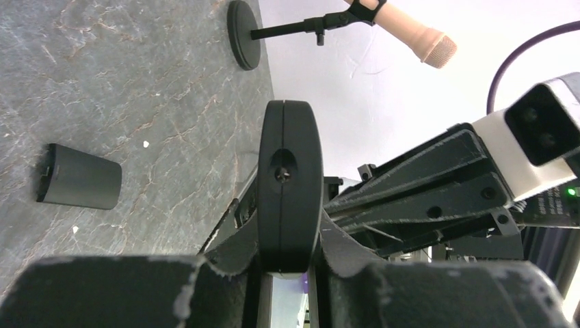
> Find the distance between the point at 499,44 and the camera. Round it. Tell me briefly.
About 64 centimetres.
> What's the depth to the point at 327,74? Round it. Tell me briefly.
Close to 73 centimetres.
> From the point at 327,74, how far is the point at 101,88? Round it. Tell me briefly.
About 58 centimetres.
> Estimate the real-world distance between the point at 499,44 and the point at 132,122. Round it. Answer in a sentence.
They're about 74 centimetres apart.
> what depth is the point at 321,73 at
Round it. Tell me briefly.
Depth: 73 centimetres.
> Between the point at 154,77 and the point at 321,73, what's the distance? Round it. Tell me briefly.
About 51 centimetres.
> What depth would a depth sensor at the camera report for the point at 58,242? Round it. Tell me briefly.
Estimated at 19 centimetres.
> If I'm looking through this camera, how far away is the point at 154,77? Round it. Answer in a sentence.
It's roughly 29 centimetres from the lens.
